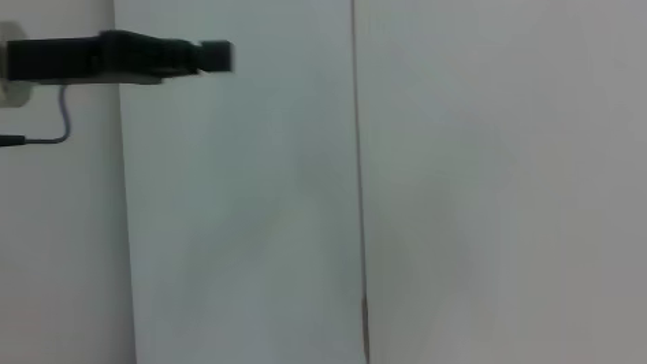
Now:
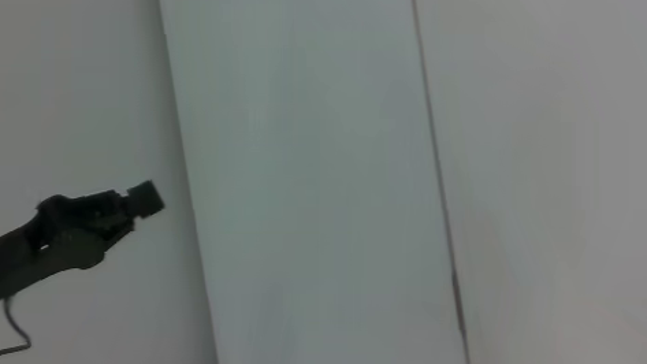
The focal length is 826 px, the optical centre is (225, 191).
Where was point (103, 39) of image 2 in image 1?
[51, 27]
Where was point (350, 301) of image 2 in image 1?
[267, 313]
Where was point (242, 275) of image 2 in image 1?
[167, 275]
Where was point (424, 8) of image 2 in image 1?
[361, 45]
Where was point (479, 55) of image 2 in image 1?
[406, 97]
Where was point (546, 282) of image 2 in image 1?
[445, 317]
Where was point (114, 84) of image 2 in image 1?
hidden
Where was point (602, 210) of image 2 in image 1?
[501, 256]
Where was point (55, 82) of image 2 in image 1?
out of view
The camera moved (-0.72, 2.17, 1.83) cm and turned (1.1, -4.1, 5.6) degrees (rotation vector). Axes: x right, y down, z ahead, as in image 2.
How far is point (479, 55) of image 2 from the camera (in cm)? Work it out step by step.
Match in image 1: (406, 97)
Lens distortion: small
Without the rotation = (406, 97) rotated by (-1.1, 4.1, -5.6) degrees = (459, 91)
Disparity in y = 91 − 55 = 36 px
Pixels from centre = 91 − 191 = -100 px
Depth = (focal length × move down − pixels from centre × move ahead) ÷ disparity = (826 × 2.17 − (-100) × 1.83) ÷ 36 = (1792.42 − (-183)) ÷ 36 = 1975.42 ÷ 36 = 54.9 cm
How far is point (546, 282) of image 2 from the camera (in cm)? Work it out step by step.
Match in image 1: (445, 317)
Lens distortion: small
Without the rotation = (445, 317) rotated by (-1.1, 4.1, -5.6) degrees = (523, 311)
Disparity in y = 311 − 282 = 29 px
Pixels from centre = 311 − 191 = 120 px
Depth = (focal length × move down − pixels from centre × move ahead) ÷ disparity = (826 × 2.17 − 120 × 1.83) ÷ 29 = (1792.42 − 219.6) ÷ 29 = 1572.82 ÷ 29 = 54.2 cm
